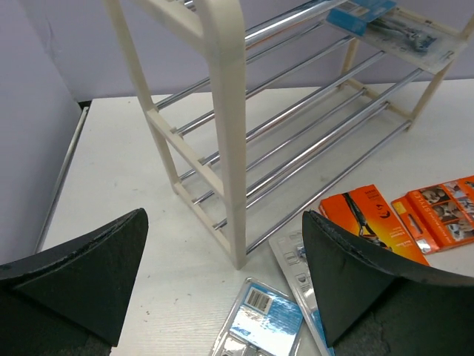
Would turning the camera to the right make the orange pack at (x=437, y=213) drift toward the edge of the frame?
No
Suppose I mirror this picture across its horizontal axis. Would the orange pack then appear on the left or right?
Right
